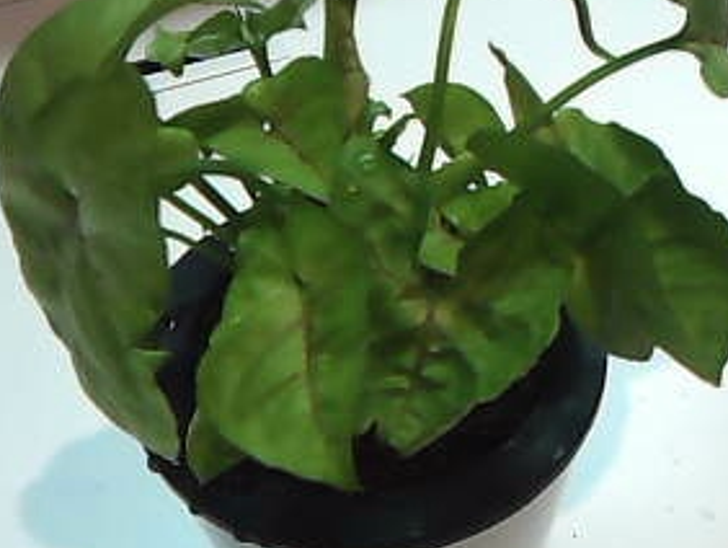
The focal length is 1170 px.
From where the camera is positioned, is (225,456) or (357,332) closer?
(357,332)

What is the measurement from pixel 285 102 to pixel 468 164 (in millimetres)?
45

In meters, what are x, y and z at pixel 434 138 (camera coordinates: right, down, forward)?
(0.018, -0.034, 0.296)

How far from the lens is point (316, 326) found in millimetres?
233

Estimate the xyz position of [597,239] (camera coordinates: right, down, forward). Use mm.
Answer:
(51, -8, 251)

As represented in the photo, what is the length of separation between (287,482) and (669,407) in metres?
0.21

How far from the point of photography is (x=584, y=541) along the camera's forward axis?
42.6cm

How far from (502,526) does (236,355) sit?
0.10 meters

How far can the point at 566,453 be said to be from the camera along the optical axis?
0.30 metres

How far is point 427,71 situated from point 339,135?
0.36 metres

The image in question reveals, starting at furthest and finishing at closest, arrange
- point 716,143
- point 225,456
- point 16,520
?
point 716,143, point 16,520, point 225,456

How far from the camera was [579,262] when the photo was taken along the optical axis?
10.06 inches

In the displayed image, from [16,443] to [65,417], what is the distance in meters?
0.02

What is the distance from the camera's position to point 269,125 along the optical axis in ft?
0.89

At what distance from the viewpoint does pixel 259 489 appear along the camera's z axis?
30.3cm

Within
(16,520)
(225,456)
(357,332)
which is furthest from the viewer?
(16,520)

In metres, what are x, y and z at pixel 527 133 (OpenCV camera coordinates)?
(0.036, -0.031, 0.255)

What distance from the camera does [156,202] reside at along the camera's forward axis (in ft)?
0.59

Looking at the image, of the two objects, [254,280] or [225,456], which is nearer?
[254,280]

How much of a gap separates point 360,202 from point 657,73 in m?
0.40

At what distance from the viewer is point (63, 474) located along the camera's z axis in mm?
466

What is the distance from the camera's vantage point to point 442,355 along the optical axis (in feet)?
0.81

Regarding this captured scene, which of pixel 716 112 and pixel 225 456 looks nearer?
pixel 225 456
